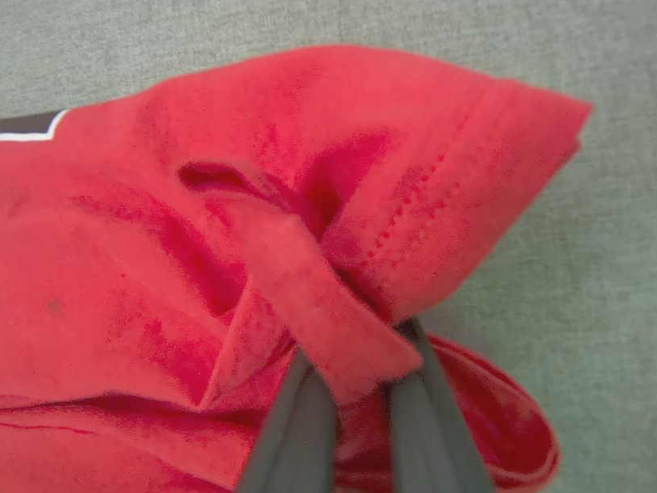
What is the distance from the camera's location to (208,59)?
132 millimetres

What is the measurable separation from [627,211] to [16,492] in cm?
21.8

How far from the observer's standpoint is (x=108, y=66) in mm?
142

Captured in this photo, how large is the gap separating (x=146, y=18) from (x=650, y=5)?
157 millimetres

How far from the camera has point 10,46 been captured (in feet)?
0.513

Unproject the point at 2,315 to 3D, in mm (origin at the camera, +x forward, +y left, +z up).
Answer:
(146, 117, -25)

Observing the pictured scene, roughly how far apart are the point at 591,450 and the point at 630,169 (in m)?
0.079

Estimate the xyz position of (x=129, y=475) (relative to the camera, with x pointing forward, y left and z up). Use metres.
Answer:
(0.132, 0.066, -0.076)

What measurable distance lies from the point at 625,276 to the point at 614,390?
0.031 meters

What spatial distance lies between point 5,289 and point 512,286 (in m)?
0.170

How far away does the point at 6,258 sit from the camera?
14.2 cm

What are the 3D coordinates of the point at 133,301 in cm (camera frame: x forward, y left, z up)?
(12.8, 6.1, -1.7)

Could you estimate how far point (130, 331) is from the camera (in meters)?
0.129

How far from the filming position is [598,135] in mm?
101

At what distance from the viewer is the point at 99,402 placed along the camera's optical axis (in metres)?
0.137

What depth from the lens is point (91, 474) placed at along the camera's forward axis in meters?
0.136

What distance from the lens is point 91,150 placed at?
12.5cm

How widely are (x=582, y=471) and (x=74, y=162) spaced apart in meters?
0.179

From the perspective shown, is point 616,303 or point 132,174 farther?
point 132,174

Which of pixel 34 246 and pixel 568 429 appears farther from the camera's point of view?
pixel 34 246

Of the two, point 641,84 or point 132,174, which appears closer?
point 641,84
